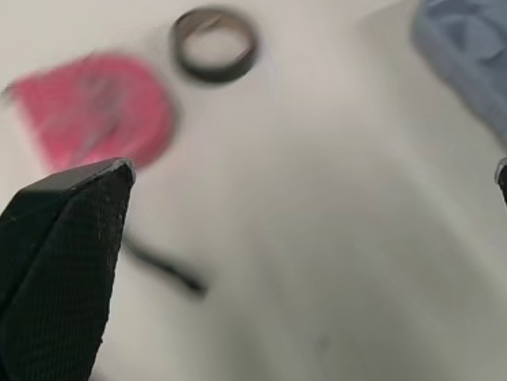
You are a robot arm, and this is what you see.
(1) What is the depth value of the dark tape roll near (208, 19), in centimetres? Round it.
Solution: ~27 cm
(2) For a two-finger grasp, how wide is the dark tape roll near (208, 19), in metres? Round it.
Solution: ~0.04 m
